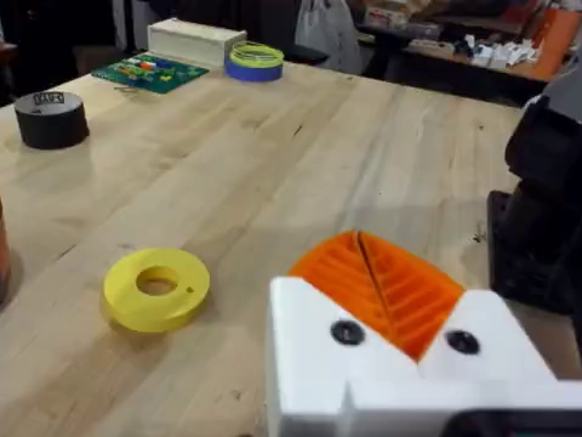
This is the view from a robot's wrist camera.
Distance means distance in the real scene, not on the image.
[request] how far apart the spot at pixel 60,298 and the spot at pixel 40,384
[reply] About 8.3 cm.
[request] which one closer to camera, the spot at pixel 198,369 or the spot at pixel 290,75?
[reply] The spot at pixel 198,369.
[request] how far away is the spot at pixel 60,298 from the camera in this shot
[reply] About 35.3 cm.
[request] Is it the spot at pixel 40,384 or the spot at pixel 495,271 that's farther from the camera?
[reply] The spot at pixel 495,271.
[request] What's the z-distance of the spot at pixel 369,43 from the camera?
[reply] About 184.4 cm.
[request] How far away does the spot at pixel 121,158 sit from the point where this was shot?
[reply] About 55.6 cm.
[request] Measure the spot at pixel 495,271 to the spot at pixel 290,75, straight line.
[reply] About 61.4 cm.
